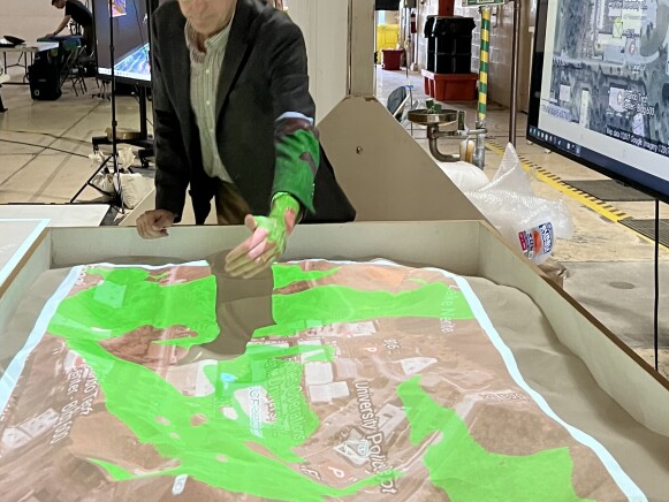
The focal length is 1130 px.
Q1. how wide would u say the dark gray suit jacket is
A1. Approximately 44cm.

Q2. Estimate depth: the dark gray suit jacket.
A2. Approximately 318cm.

